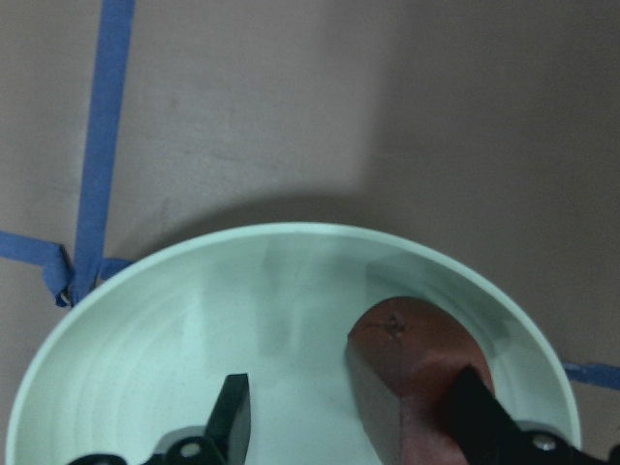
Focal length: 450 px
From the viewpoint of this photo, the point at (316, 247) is 14.4 centimetres away.
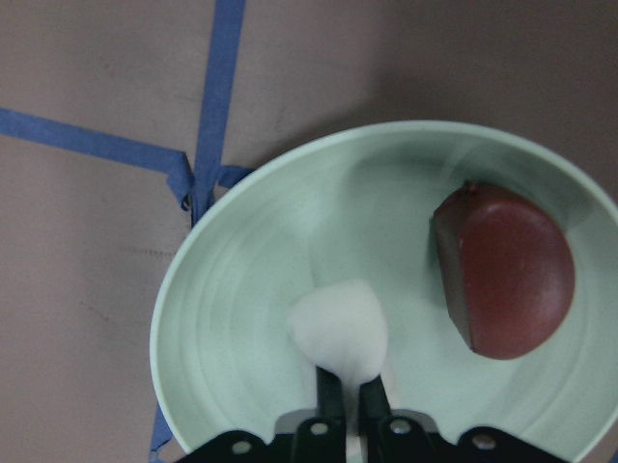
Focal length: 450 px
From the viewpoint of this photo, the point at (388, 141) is 15.1 centimetres away.
